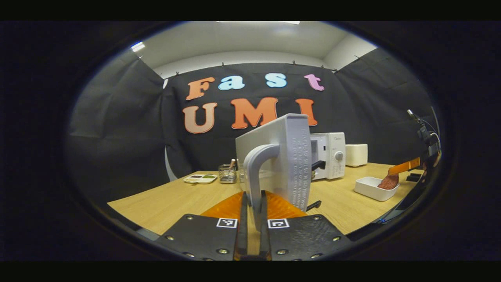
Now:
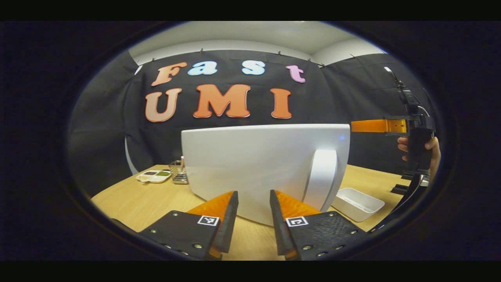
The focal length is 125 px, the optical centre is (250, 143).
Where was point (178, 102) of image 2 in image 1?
[216, 115]
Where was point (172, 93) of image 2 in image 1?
[208, 107]
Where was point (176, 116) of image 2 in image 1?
[216, 128]
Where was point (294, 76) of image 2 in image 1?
[313, 85]
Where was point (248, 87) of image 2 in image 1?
[276, 100]
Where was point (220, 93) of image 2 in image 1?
[253, 106]
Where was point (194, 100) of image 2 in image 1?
[231, 113]
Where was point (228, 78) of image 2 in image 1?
[256, 92]
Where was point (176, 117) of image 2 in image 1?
[215, 129]
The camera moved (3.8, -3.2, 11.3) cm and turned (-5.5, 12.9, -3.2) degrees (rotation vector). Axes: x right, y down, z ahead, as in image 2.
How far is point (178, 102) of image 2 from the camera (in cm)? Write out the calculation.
Same point in image 1: (216, 115)
Lens distortion: too large to triangulate
Estimated depth ≈ 77.3 cm
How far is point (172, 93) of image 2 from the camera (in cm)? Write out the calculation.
Same point in image 1: (208, 107)
Lens distortion: too large to triangulate
Estimated depth ≈ 74.6 cm
